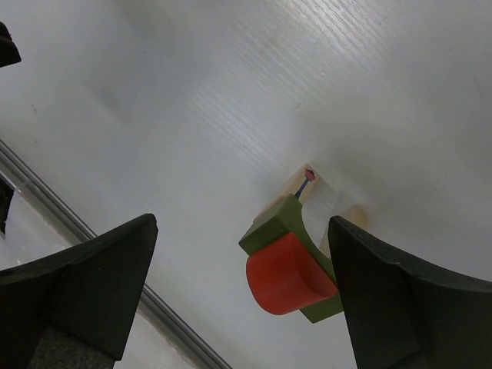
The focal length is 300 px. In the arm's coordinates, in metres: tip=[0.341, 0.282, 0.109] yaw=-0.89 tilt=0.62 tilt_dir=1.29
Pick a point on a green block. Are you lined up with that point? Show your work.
Green block: pixel (278, 223)
Spot straight below the gripper: (292, 166)
Offset right in the image ≈ 0.018 m, after correcting for the viewing angle (in raw pixels, the point is left of the landing spot)
Offset up in the image ≈ 0.001 m
Image right, in the arm's axes = (cos(yaw), sin(yaw)) = (cos(-0.89), sin(-0.89)) = (0.629, -0.777)
Image up, in the arm's axes = (-sin(yaw), cos(yaw)) = (0.777, 0.629)
Move = offset right · image right + offset up · image up = 0.018 · (0.629, -0.777) + 0.001 · (0.777, 0.629) = (0.012, -0.013) m
Goal = tip + move = (0.341, 0.282) + (0.012, -0.013) = (0.353, 0.269) m
Distance to move = √(0.012² + (-0.013)²) = 0.018 m
Lined up (within 0.02 m)? 0.018 < 0.02, so yes
